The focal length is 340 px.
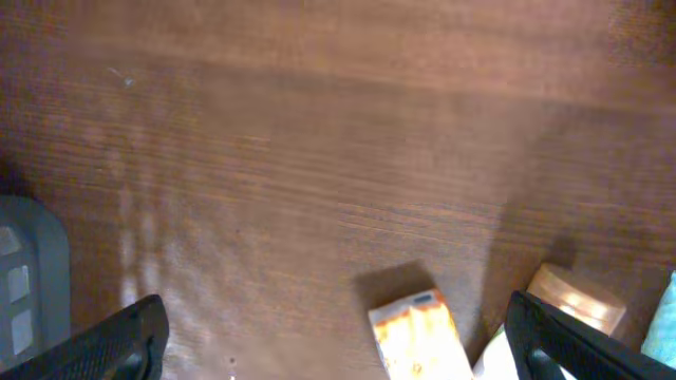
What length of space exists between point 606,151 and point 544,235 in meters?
0.070

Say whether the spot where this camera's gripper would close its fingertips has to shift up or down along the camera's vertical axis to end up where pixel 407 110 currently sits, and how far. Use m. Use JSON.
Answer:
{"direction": "up", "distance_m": 0.090}

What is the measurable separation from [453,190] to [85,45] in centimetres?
28.9

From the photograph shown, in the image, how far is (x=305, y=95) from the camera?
0.242 metres

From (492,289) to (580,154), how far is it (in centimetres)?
11.2

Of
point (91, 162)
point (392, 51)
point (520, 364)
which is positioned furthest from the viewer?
point (91, 162)

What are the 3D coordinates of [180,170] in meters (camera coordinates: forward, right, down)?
(0.257, -0.120, -0.015)

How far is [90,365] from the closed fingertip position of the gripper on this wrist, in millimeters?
56

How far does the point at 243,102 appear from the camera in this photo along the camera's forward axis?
0.807 ft

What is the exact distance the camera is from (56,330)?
0.264 metres

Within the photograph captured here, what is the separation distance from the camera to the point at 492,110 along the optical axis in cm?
23.3

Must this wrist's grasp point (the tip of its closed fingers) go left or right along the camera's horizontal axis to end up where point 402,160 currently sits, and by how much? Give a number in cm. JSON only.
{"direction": "right", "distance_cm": 4.6}

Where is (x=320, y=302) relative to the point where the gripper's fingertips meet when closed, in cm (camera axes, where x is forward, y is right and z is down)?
(16.6, -1.3, 5.1)

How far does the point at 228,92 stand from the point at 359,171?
0.110 metres

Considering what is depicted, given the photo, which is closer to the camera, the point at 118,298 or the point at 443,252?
the point at 443,252

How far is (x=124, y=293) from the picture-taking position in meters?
0.275

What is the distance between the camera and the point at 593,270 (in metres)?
0.242

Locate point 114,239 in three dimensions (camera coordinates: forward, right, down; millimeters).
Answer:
(269, -178, 38)

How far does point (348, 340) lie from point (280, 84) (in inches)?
7.78

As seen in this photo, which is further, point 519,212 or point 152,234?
point 152,234

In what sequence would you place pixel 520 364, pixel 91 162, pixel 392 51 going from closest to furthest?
pixel 520 364, pixel 392 51, pixel 91 162

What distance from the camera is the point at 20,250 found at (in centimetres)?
22.3

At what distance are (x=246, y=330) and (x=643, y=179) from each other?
307 millimetres

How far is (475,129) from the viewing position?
0.773 ft

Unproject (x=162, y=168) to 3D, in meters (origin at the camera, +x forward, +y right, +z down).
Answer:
(0.258, -0.134, -0.017)

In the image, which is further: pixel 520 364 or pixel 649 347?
pixel 649 347

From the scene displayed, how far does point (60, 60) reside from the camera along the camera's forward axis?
0.253 meters
